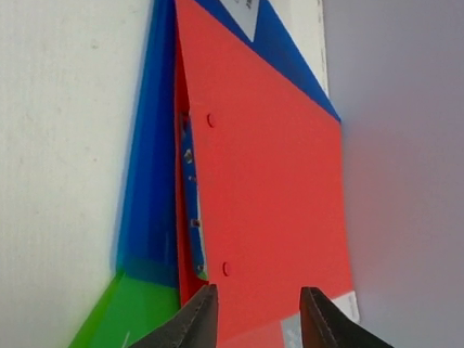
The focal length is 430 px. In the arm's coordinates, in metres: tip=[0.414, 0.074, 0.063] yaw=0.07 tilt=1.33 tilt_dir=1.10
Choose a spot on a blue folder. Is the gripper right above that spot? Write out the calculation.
Blue folder: pixel (146, 246)
Spot straight below the gripper: (90, 294)
Error right in the picture ≈ 0.031 m
Error up in the picture ≈ 0.023 m
Picture right, in the arm's axes = (cos(yaw), sin(yaw)) = (cos(0.07), sin(0.07)) = (0.998, 0.070)
Picture up, in the arm's axes = (-sin(yaw), cos(yaw)) = (-0.070, 0.998)
Move = error right × picture right + error up × picture up = 0.031 × (0.998, 0.070) + 0.023 × (-0.070, 0.998) = (0.029, 0.025) m
Target = tip + move = (0.414, 0.074) + (0.029, 0.025) = (0.443, 0.099) m
Distance to move = √(0.029² + 0.025²) = 0.038 m
Lined up (within 0.02 m)? 0.038 ≥ 0.02, so no
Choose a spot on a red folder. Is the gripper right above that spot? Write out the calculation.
Red folder: pixel (268, 143)
Spot straight below the gripper: (90, 294)
Error right in the picture ≈ 0.150 m
Error up in the picture ≈ 0.112 m
Picture right, in the arm's axes = (cos(yaw), sin(yaw)) = (cos(0.07), sin(0.07)) = (0.998, 0.070)
Picture up, in the arm's axes = (-sin(yaw), cos(yaw)) = (-0.070, 0.998)
Move = error right × picture right + error up × picture up = 0.150 × (0.998, 0.070) + 0.112 × (-0.070, 0.998) = (0.142, 0.122) m
Target = tip + move = (0.414, 0.074) + (0.142, 0.122) = (0.556, 0.196) m
Distance to move = √(0.142² + 0.122²) = 0.187 m
Lined up (within 0.02 m)? 0.187 ≥ 0.02, so no
